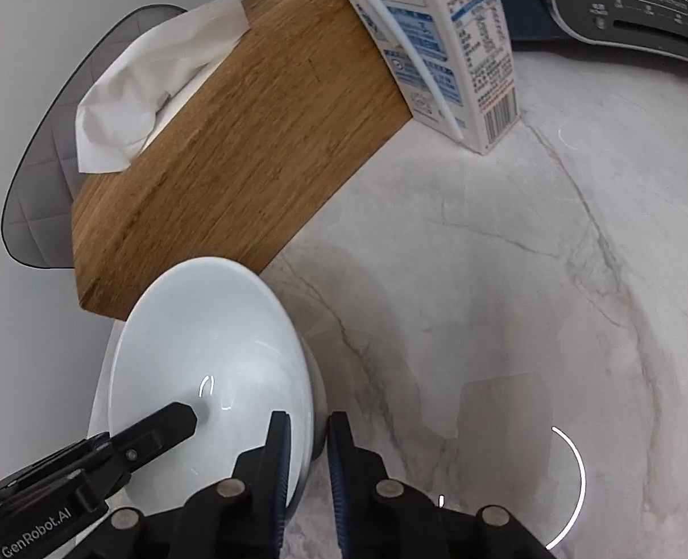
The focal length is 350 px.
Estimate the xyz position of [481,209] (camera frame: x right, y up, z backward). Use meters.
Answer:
(0.069, 0.037, -0.164)

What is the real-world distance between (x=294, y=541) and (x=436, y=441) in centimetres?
9.4

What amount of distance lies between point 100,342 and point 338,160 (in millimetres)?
711

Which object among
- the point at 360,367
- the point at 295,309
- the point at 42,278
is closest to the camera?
the point at 360,367

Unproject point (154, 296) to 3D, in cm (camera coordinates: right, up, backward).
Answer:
(-8.5, -0.6, -14.2)

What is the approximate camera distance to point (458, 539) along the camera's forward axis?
0.060 meters

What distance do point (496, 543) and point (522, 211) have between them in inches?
5.69

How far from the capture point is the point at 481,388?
13.7 centimetres

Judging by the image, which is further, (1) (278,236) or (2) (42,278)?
(2) (42,278)

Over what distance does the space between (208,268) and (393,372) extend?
0.094 metres

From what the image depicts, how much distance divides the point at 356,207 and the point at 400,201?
2.6 centimetres

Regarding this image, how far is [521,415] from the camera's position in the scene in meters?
0.125

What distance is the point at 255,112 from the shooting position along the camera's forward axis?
0.478ft

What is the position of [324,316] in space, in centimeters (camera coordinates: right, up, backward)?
(-1.0, -1.9, -18.3)

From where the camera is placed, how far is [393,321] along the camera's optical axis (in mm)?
165

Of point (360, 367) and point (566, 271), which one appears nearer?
point (566, 271)

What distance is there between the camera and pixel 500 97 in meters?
0.144

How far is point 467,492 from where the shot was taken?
0.402 feet

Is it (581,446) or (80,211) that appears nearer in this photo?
(581,446)

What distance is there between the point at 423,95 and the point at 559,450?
0.580 feet

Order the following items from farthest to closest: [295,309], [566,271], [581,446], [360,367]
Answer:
1. [295,309]
2. [360,367]
3. [566,271]
4. [581,446]

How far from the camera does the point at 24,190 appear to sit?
0.372 m

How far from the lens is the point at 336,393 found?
0.538ft
